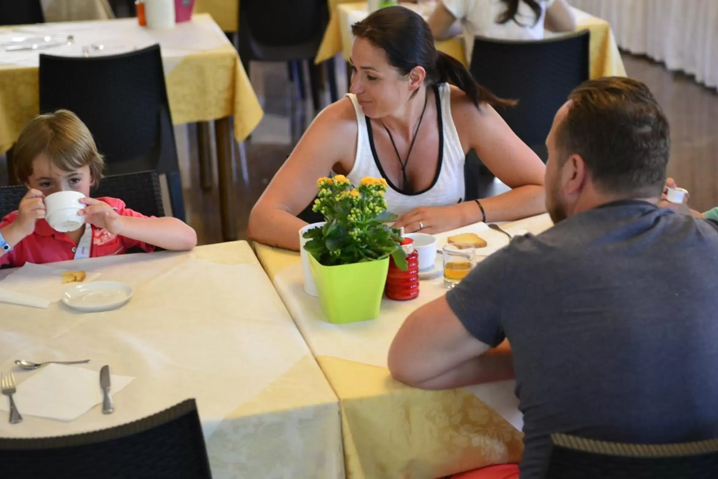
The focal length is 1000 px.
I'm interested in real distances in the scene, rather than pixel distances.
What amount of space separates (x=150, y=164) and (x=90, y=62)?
18.0 inches

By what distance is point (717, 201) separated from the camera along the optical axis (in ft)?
13.9

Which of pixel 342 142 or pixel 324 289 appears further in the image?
pixel 342 142

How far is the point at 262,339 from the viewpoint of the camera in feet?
5.79

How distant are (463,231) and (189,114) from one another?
194 centimetres

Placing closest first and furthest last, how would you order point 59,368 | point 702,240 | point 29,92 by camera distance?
point 702,240 < point 59,368 < point 29,92

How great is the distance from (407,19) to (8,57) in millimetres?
2018

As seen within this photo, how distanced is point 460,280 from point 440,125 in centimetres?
77

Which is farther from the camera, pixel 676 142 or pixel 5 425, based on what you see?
pixel 676 142

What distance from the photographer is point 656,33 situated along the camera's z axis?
648 cm

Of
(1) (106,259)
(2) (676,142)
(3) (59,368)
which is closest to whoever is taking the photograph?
(3) (59,368)

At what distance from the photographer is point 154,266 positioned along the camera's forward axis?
211cm

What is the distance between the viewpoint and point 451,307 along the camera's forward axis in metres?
1.48

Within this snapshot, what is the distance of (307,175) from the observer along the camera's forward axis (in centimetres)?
238

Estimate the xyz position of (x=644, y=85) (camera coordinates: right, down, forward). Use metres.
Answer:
(0.44, -0.24, 1.52)

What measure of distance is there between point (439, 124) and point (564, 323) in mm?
1171

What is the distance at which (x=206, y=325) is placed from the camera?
5.99ft

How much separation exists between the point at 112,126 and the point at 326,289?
6.44 ft

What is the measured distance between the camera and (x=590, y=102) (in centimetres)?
145

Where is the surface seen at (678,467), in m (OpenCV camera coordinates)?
(0.40, 0.29, 1.25)

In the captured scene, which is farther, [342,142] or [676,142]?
[676,142]

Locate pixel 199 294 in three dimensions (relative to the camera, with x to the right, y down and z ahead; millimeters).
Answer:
(-311, 107, 1962)

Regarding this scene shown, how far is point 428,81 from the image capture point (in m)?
2.46
